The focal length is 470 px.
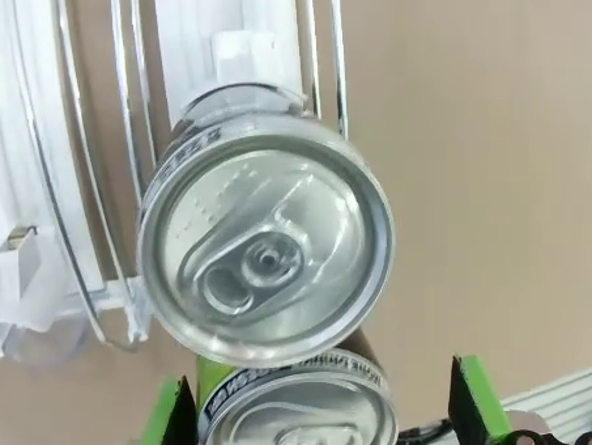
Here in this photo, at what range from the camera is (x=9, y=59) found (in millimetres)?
199

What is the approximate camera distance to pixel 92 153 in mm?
226

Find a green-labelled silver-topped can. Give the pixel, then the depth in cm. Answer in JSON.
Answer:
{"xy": [302, 441], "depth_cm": 12.1}

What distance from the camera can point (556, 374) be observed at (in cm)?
35.3

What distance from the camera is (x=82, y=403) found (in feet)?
0.930

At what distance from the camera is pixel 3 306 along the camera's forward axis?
181mm

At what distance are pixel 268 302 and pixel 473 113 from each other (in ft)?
0.666

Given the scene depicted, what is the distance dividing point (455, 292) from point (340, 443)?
199 millimetres

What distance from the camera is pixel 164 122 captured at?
22.6 centimetres

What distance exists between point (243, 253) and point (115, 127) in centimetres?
15.8

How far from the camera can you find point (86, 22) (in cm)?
20.2

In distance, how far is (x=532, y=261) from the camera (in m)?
0.302

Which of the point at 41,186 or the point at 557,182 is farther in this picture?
the point at 557,182

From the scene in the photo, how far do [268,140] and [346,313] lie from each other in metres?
0.043

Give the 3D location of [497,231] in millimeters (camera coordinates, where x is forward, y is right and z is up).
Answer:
(287, 129, -5)

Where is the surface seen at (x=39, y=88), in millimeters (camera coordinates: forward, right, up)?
(207, -127, 67)

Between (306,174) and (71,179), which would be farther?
(71,179)

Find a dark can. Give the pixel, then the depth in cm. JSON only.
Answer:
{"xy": [263, 250], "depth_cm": 9.9}

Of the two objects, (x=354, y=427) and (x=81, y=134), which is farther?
(x=81, y=134)
